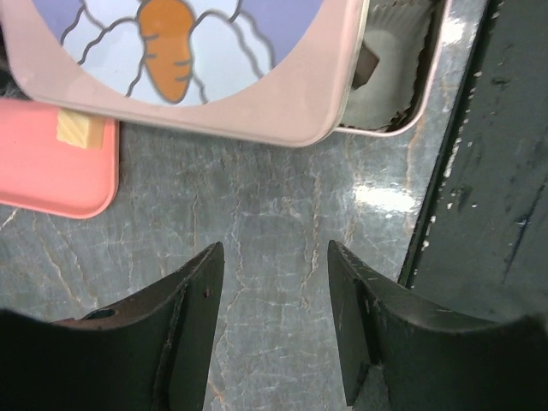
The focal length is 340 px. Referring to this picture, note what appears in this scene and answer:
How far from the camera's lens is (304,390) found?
0.292 meters

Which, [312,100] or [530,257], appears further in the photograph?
[530,257]

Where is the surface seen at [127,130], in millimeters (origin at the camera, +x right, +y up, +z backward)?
(-110, 55, -241)

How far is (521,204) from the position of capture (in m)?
0.220

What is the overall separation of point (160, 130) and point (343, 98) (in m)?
0.140

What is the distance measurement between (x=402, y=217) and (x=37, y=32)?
242 mm

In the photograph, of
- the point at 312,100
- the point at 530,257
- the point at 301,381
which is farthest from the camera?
the point at 301,381

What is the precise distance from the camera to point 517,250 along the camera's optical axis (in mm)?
229

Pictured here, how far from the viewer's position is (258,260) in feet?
0.851

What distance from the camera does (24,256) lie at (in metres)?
0.286

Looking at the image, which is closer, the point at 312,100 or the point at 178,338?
the point at 178,338

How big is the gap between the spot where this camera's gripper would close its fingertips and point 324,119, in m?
0.065

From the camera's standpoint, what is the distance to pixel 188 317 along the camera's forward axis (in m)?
0.091

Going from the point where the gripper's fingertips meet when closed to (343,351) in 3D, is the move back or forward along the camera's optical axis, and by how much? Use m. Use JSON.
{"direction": "back", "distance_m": 0.037}

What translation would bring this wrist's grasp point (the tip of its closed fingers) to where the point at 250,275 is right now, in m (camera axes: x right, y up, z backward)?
(-0.021, -0.035, -0.115)

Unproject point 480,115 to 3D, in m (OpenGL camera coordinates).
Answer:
(0.127, 0.058, -0.210)

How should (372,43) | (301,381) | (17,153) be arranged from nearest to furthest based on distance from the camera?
1. (372,43)
2. (17,153)
3. (301,381)

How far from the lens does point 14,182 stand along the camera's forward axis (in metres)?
0.261

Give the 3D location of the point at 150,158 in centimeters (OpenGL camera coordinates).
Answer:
(-9.4, 3.5, -24.6)

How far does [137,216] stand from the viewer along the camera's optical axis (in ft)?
0.856

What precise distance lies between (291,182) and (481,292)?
159 mm

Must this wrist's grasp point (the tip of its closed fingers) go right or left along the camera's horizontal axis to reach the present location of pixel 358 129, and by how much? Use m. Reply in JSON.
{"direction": "right", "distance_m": 0.047}

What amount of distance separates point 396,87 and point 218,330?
0.230 metres

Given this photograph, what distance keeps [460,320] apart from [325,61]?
0.395ft

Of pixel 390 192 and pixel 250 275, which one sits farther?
pixel 250 275

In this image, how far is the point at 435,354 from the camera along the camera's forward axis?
1.91 inches

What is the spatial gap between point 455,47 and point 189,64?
15.8cm
